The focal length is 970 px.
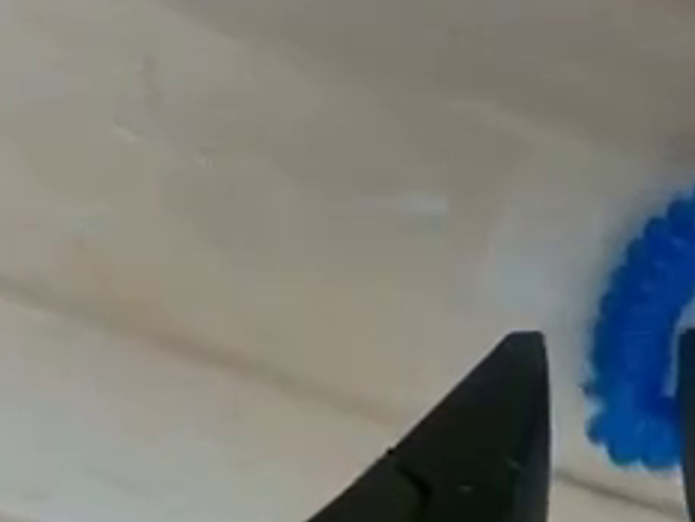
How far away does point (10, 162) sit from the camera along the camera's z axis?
13.1 cm

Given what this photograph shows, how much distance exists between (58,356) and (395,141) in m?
0.060

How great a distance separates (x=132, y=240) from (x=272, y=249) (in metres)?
0.018

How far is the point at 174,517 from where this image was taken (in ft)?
0.507

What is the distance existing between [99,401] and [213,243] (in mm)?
33

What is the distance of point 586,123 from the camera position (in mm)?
107

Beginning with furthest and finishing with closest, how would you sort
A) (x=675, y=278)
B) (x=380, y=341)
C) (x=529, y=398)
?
(x=380, y=341), (x=675, y=278), (x=529, y=398)

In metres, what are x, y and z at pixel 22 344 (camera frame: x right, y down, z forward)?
(-0.043, 0.011, 0.145)

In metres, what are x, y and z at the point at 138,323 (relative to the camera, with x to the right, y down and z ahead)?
(-0.027, 0.008, 0.138)

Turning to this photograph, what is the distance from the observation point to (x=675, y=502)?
0.129 m

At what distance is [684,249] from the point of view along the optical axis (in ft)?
0.350

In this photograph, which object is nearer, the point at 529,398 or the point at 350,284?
the point at 529,398

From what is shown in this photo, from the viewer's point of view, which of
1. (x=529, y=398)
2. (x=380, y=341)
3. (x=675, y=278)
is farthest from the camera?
(x=380, y=341)

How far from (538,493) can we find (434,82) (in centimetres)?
4.8

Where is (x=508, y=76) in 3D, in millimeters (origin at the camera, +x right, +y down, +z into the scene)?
(18, -21, 107)

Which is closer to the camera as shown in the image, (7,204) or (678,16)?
(678,16)

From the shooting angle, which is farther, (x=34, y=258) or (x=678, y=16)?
(x=34, y=258)

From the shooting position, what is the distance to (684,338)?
10.5cm

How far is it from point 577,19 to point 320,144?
34 millimetres

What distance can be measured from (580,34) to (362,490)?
0.057 metres

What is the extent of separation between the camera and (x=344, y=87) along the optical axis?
113 mm

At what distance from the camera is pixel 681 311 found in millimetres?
111

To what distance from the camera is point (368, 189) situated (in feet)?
0.390
